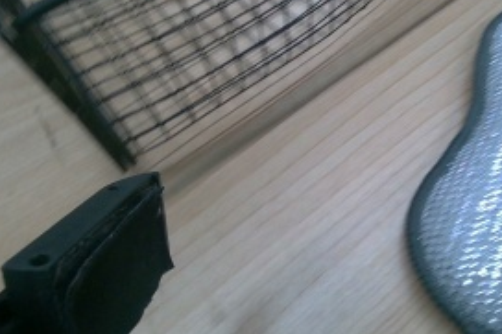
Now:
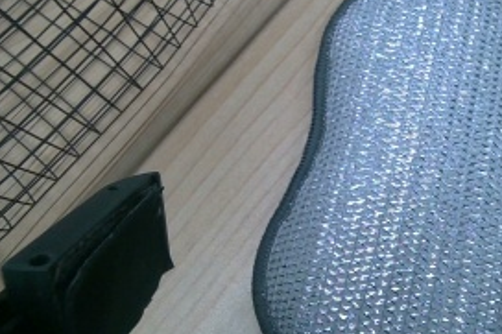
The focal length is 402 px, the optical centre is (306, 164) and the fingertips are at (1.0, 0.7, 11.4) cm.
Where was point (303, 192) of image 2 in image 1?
[458, 161]
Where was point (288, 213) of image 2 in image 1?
[446, 173]
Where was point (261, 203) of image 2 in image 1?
[412, 163]
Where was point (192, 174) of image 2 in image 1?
[344, 127]
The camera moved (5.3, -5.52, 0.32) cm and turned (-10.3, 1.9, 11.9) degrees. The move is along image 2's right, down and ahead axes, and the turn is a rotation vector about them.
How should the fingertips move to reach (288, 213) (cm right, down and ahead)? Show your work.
Same point in image 1: (446, 173)
Lens distortion: small
With the camera's turn undone = (446, 173) rotated by (10.3, -1.9, -11.9) degrees = (425, 73)
Shift in y = 73 - 213 = -140 px
Pixels from centre = 73 - 164 = -91 px
Depth = (focal length · move down - pixels from centre · move ahead) / shift = (402 · (-5.52) - (-91) · 0.32) / (-140) = (-2219.04 - (-29.12)) / (-140) = -2189.92 / (-140) = 15.6 cm
Right of the camera = (x - centre x) · depth / focal length = (288 - 306) · 15.6 / 402 = -0.7 cm
Down from the camera = (y - centre y) · depth / focal length = (213 - 164) · 15.6 / 402 = 1.9 cm
Offset = (right, down, depth) - fingertips = (-0.7, 1.9, 15.6) - (1.0, 0.7, 11.4) = (-1.7, 1.2, 4.2) cm
Between the fingers? no
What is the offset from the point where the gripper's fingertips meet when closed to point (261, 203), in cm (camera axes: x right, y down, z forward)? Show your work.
Same point in image 1: (412, 163)
Lens distortion: small
With the camera's turn undone = (412, 163) rotated by (10.3, -1.9, -11.9) degrees = (390, 70)
Shift in y = 70 - 203 = -133 px
Pixels from centre = 70 - 164 = -94 px
Depth = (focal length · move down - pixels from centre · move ahead) / shift = (402 · (-5.52) - (-94) · 0.32) / (-133) = (-2219.04 - (-30.08)) / (-133) = -2188.96 / (-133) = 16.5 cm
Right of the camera = (x - centre x) · depth / focal length = (261 - 306) · 16.5 / 402 = -1.8 cm
Down from the camera = (y - centre y) · depth / focal length = (203 - 164) · 16.5 / 402 = 1.6 cm
Offset = (right, down, depth) - fingertips = (-1.8, 1.6, 16.5) - (1.0, 0.7, 11.4) = (-2.8, 0.9, 5.1) cm
Between the fingers? no
